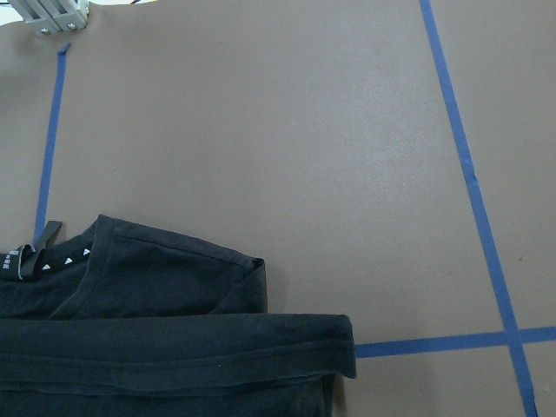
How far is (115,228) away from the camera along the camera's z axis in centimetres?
36.1

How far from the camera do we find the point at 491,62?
38.0 cm

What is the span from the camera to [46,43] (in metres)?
0.461

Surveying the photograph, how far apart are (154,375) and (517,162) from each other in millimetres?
345

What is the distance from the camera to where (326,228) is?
0.345 meters

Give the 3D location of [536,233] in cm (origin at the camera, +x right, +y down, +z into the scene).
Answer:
(20.5, 2.1, 32.0)

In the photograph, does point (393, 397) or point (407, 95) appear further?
point (407, 95)

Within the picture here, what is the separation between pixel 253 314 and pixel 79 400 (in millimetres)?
156

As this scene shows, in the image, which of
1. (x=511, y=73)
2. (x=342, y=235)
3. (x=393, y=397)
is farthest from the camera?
(x=511, y=73)

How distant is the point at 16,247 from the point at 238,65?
278 mm

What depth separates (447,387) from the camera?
0.291 m

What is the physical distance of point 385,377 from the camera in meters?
0.299

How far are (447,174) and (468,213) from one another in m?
0.038

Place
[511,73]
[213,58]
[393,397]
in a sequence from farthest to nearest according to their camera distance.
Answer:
[213,58] > [511,73] > [393,397]

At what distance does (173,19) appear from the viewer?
45.1 cm

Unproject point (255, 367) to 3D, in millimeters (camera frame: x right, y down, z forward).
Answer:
(-17, 120, 299)

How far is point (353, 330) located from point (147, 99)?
11.90 inches

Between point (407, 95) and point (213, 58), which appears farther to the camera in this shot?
point (213, 58)

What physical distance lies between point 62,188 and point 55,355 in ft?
0.515

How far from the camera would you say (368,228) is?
340mm

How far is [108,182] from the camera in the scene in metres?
0.388

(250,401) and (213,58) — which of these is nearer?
(250,401)

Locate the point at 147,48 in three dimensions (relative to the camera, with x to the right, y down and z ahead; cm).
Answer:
(-14.5, -17.5, 44.0)
